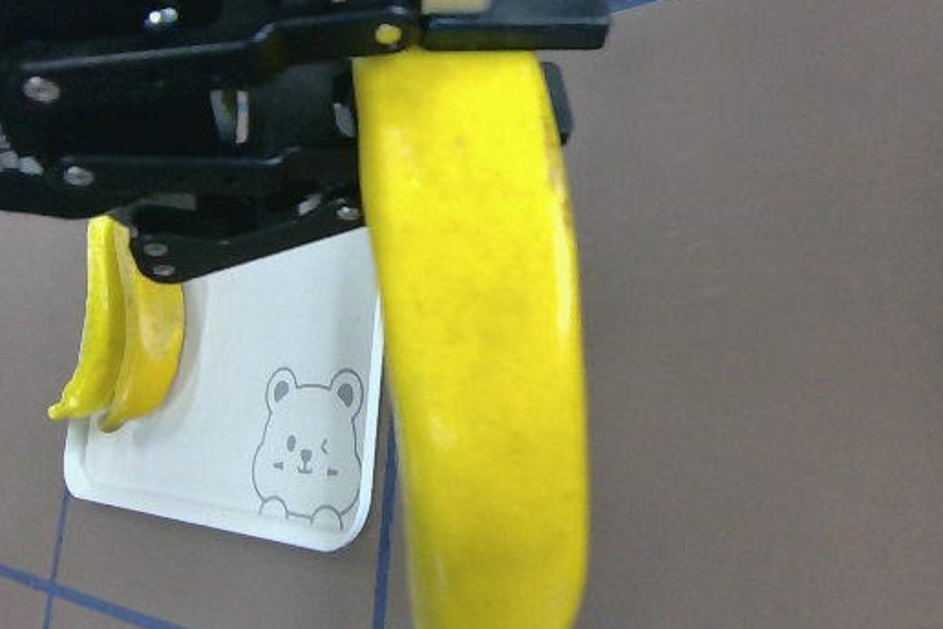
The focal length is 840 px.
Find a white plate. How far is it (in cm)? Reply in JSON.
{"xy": [258, 448], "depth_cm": 59.0}
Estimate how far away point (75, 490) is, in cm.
70.4
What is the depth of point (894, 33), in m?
0.388
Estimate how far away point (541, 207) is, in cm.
16.0
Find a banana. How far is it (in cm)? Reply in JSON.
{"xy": [86, 394], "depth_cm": 69.1}
